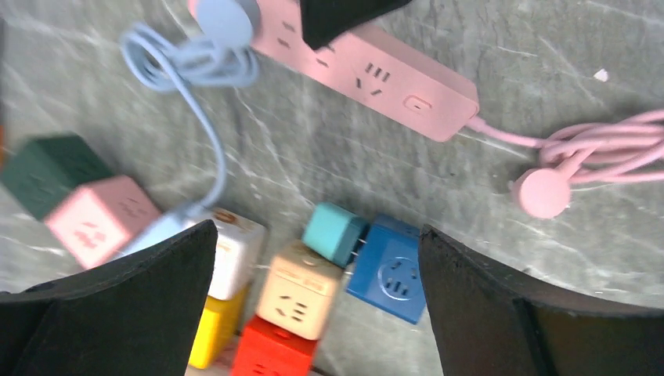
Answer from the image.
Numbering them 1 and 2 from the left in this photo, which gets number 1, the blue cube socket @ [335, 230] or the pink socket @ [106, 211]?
the pink socket

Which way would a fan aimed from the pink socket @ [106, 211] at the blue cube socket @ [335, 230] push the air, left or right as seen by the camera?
right

